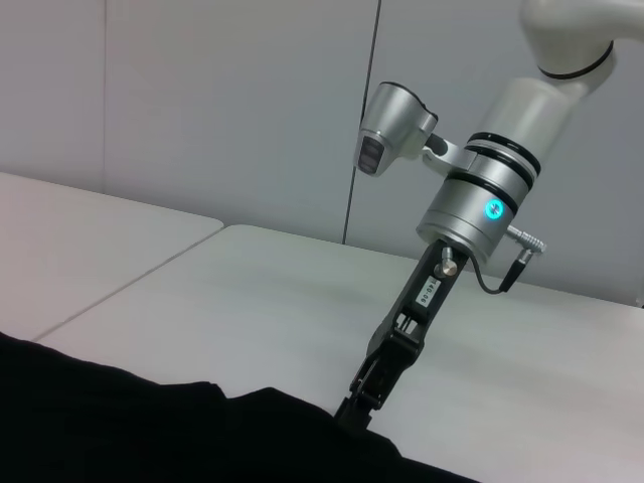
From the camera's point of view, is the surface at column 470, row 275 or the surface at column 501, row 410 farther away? the surface at column 470, row 275
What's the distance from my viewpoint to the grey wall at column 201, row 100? about 0.866 m
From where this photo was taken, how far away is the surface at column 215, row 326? about 0.572 m
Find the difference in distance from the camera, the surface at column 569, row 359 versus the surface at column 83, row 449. about 0.209 m
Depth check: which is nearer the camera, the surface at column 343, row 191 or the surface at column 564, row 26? the surface at column 564, row 26
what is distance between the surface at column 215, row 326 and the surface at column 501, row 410 about 0.260 m
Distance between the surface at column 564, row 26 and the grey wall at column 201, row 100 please about 0.560 m
